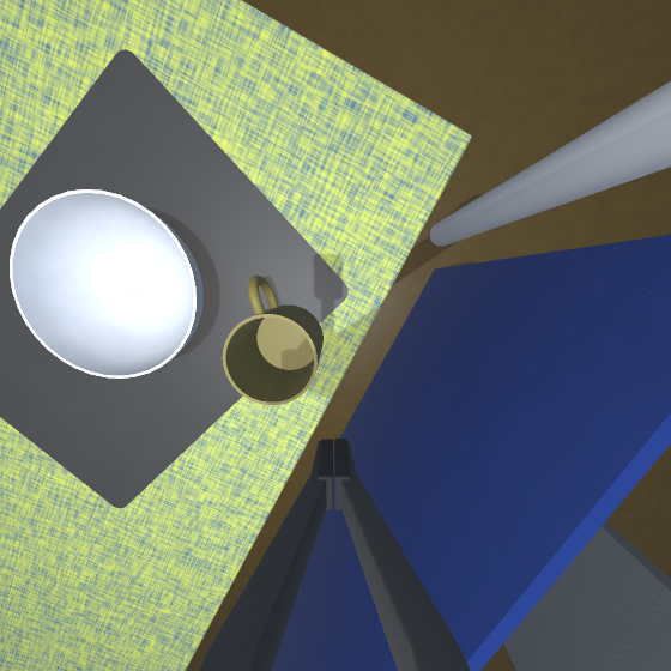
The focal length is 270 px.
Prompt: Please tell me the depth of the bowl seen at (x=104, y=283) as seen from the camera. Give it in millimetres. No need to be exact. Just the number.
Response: 316

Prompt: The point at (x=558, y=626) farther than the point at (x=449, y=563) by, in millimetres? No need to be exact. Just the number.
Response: 789

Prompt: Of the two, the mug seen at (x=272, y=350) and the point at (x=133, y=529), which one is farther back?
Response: point at (x=133, y=529)

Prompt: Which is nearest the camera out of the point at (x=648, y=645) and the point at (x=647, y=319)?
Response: point at (x=647, y=319)

